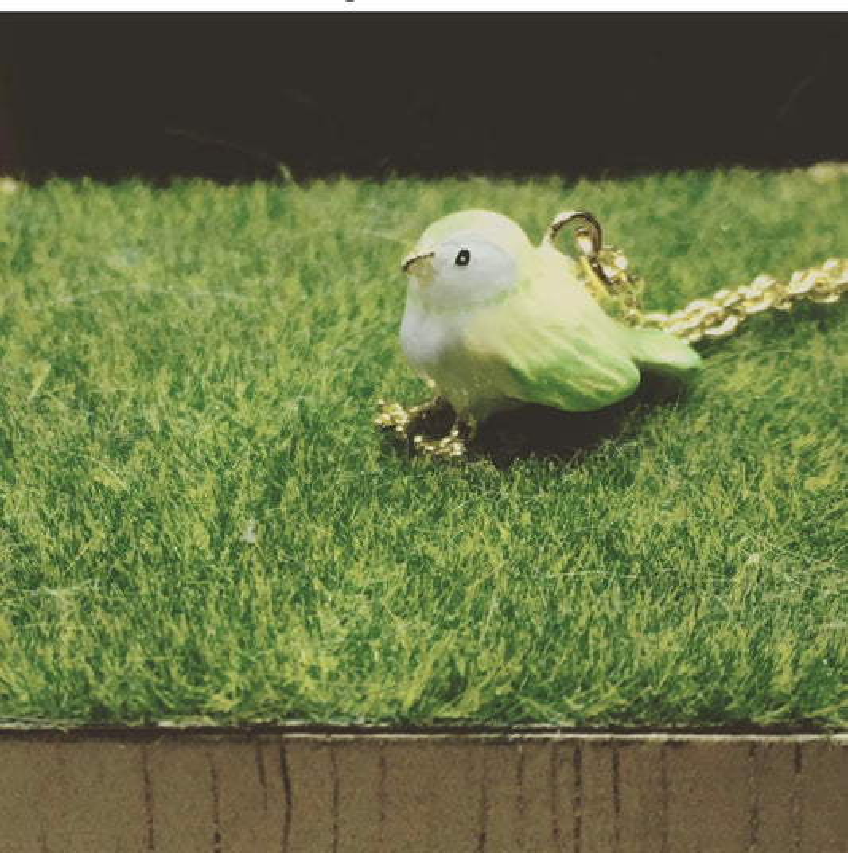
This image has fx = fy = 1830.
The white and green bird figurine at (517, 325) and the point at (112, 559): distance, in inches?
approx. 1.2 inches
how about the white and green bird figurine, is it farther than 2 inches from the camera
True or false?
true
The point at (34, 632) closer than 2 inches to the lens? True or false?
false
